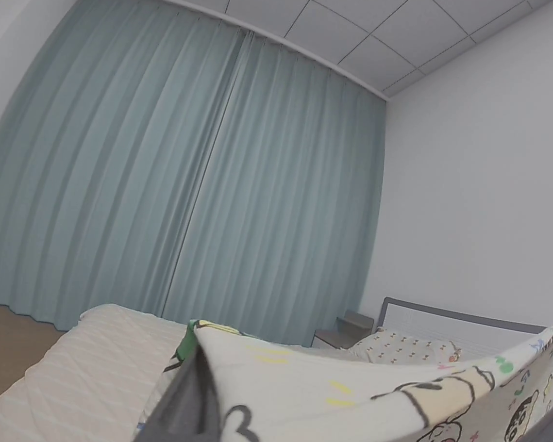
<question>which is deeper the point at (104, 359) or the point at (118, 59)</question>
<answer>Probably the point at (118, 59).</answer>
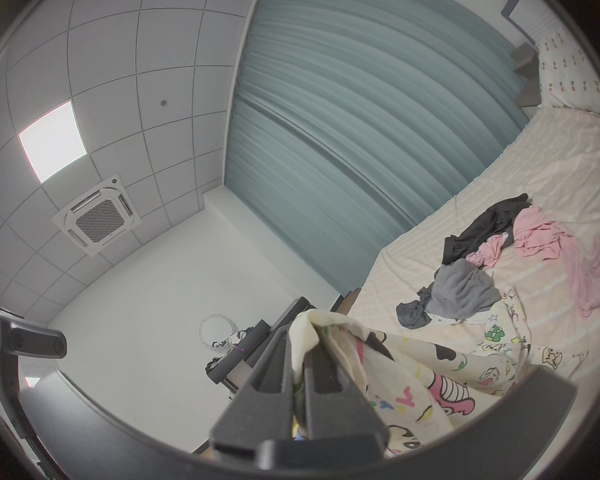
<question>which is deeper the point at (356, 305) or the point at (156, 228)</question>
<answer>Probably the point at (156, 228).</answer>
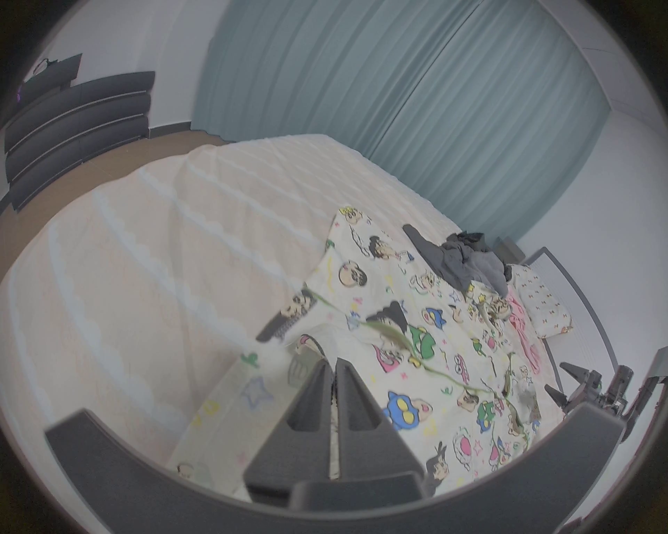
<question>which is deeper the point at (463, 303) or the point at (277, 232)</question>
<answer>Probably the point at (463, 303).</answer>
